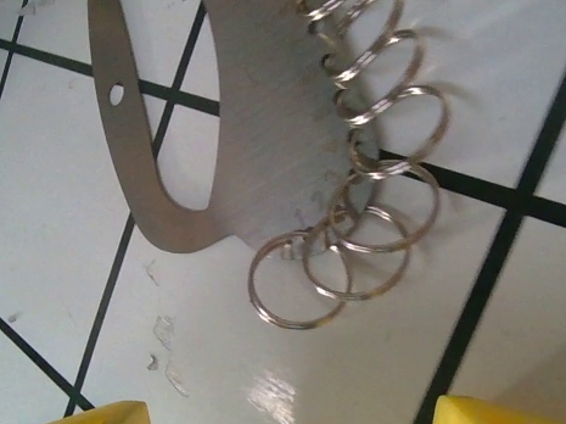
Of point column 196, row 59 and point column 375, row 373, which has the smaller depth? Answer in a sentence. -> Comparing how far point column 196, row 59 and point column 375, row 373 are from the camera, the nearer is point column 375, row 373.
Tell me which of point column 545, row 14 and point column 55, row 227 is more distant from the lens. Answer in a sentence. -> Comparing how far point column 545, row 14 and point column 55, row 227 are from the camera, the farther is point column 55, row 227.
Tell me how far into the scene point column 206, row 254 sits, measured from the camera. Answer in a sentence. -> The photo places point column 206, row 254 at a depth of 13.0 cm.
